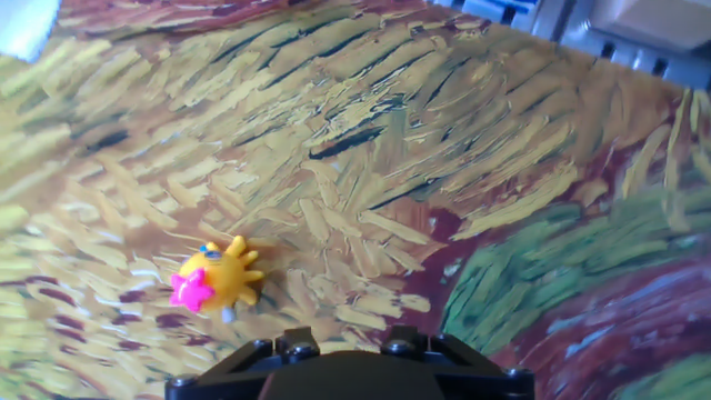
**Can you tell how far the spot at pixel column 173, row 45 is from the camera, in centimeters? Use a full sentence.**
The spot at pixel column 173, row 45 appears at a camera distance of 41.1 centimeters.

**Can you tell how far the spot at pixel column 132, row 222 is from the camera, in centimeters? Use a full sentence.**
The spot at pixel column 132, row 222 appears at a camera distance of 41.7 centimeters.

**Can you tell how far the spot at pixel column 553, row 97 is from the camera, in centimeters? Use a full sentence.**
The spot at pixel column 553, row 97 appears at a camera distance of 38.2 centimeters.

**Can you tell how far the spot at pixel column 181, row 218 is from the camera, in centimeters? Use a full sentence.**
The spot at pixel column 181, row 218 appears at a camera distance of 41.3 centimeters.

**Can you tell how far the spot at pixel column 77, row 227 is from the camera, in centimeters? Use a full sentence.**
The spot at pixel column 77, row 227 appears at a camera distance of 42.2 centimeters.

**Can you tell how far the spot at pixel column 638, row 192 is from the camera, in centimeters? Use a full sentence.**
The spot at pixel column 638, row 192 appears at a camera distance of 37.5 centimeters.

